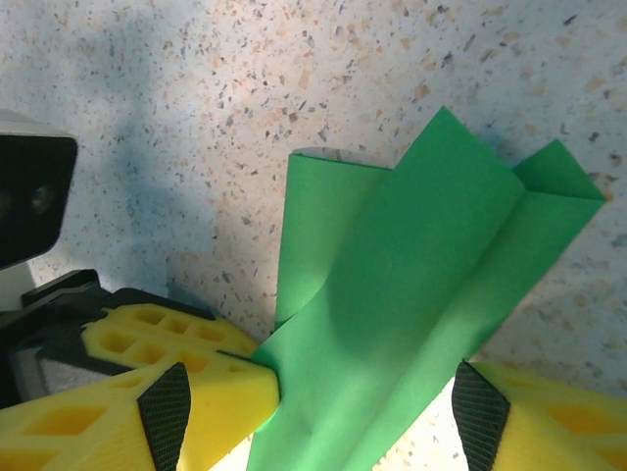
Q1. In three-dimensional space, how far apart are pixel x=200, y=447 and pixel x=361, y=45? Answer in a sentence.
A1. Taking depth into account, pixel x=200, y=447 and pixel x=361, y=45 are 5 inches apart.

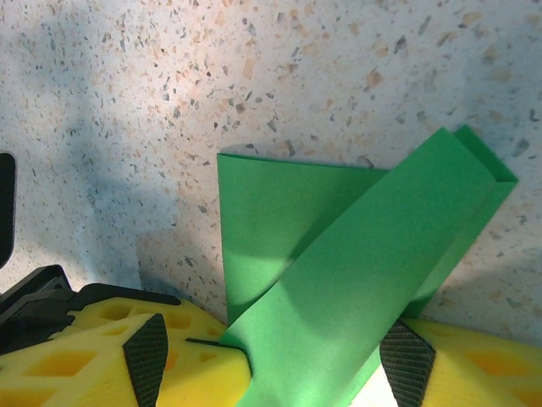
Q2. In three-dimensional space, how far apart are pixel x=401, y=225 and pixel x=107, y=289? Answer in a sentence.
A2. Taking depth into account, pixel x=401, y=225 and pixel x=107, y=289 are 5 inches apart.

